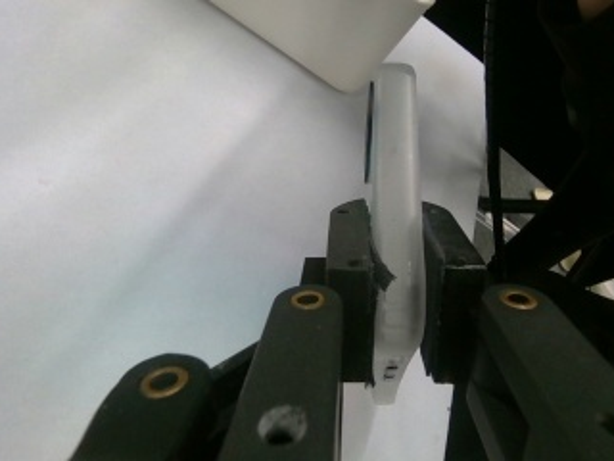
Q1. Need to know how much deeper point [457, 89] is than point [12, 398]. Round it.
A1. Roughly 25 cm farther from the camera.

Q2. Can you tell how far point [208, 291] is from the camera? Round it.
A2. The depth is 21 cm.

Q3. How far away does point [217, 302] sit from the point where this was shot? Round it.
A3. Looks like 21 cm.

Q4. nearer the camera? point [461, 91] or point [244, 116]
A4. Point [244, 116].

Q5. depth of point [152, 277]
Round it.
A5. The camera is 21 cm from point [152, 277].

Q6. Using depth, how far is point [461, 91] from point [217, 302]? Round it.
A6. Straight line: 34 cm.

